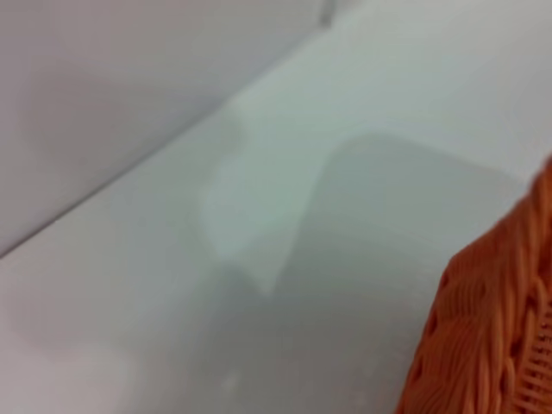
Input: Give the depth of point (x=428, y=29) relative to the camera.
Output: ~37.7 cm.
Input: Not the pixel distance, the real one: how far is point (x=459, y=169) from point (x=428, y=29)?
Output: ~10.8 cm.
Input: Guess how far point (x=38, y=30) is from the lens.
Output: ~20.5 cm.
Input: In this picture, how far from the camera is point (x=459, y=169)?
Output: ~34.3 cm.
Input: How far into the scene is point (x=440, y=135), counting from the camera?
Output: ~34.9 cm.
Input: What's the camera depth reading for point (x=250, y=308)?
Output: ~31.4 cm.
